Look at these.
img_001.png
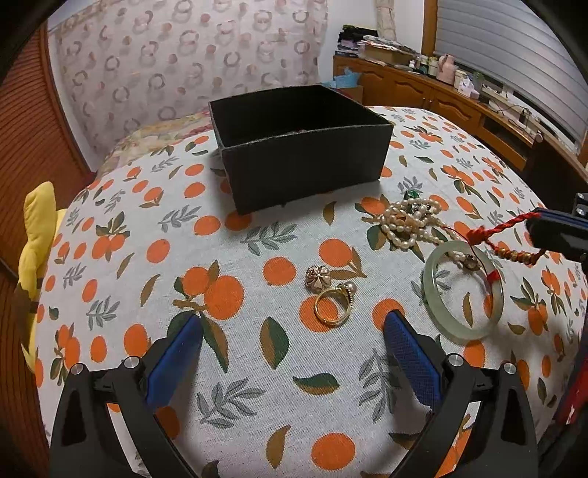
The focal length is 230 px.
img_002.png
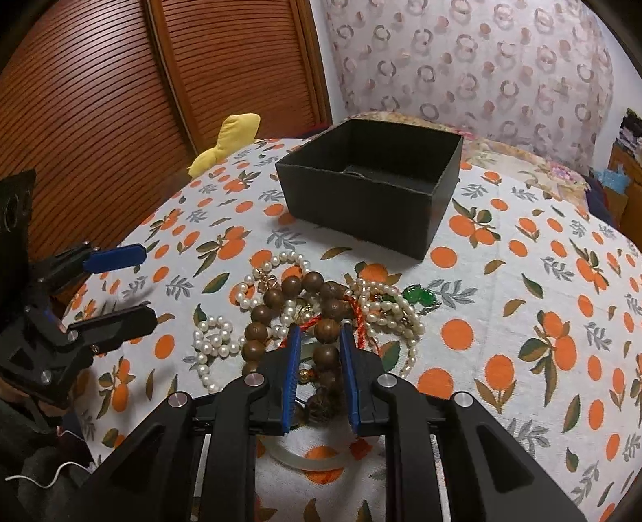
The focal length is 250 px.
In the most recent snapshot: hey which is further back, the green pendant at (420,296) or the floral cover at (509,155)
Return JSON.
{"estimate": "floral cover"}

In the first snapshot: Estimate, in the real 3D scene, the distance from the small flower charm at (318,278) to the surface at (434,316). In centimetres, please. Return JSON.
{"estimate_cm": 7.6}

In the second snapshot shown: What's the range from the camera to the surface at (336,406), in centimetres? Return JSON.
{"estimate_cm": 11.0}

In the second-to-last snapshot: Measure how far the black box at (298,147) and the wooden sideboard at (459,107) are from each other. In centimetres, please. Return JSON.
{"estimate_cm": 143.7}

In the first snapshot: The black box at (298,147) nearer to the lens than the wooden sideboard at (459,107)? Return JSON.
{"estimate": true}

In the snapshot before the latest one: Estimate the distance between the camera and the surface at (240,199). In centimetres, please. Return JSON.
{"estimate_cm": 15.0}

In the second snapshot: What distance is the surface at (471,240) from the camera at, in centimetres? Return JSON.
{"estimate_cm": 17.7}

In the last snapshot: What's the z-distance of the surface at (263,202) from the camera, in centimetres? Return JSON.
{"estimate_cm": 26.4}

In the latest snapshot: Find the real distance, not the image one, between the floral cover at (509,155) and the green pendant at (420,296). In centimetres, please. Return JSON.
{"estimate_cm": 120.2}

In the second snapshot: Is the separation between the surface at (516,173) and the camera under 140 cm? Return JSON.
{"estimate": true}

